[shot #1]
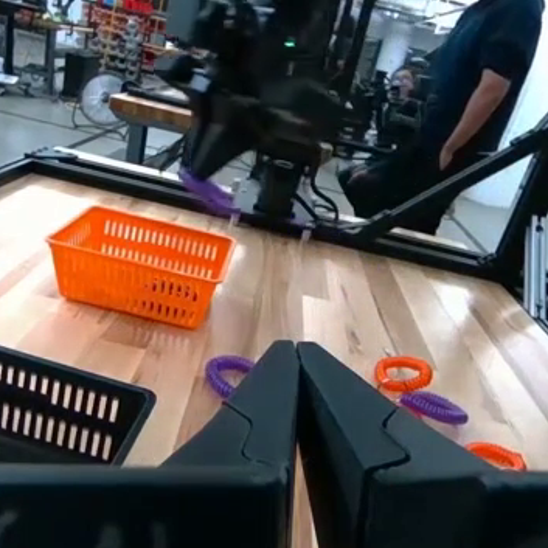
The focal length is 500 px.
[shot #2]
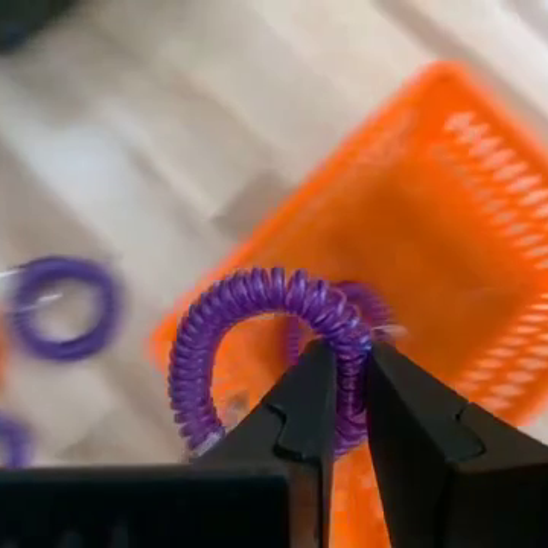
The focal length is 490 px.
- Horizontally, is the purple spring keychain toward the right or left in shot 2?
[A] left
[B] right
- A
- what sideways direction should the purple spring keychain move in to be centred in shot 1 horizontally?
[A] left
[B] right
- A
